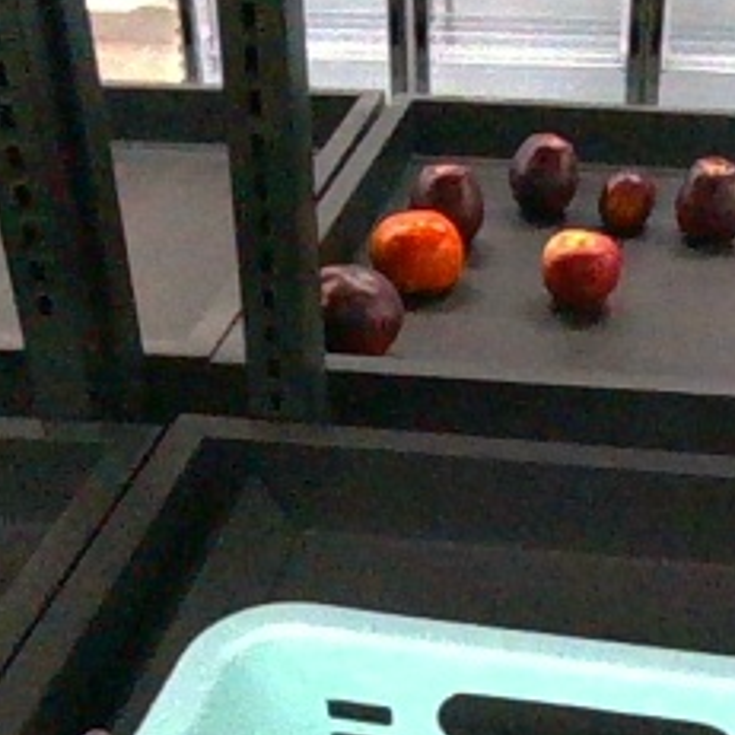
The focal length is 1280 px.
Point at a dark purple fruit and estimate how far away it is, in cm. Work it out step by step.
Pixel: (545, 163)
Endpoints: (544, 135), (544, 221)
Size in the image = 221 - 135 = 86 px
Real size ≈ 9.2 cm
Distance = focal length · real size / size in the image = 1280 · 9.2 / 86 = 136.9 cm
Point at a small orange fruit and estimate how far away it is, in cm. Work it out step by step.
Pixel: (418, 249)
Endpoints: (370, 254), (462, 254)
Size in the image = 462 - 370 = 92 px
Real size ≈ 8.6 cm
Distance = focal length · real size / size in the image = 1280 · 8.6 / 92 = 119.7 cm
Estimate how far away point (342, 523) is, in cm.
84.5
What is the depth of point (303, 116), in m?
0.76
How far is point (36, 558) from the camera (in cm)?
72.0
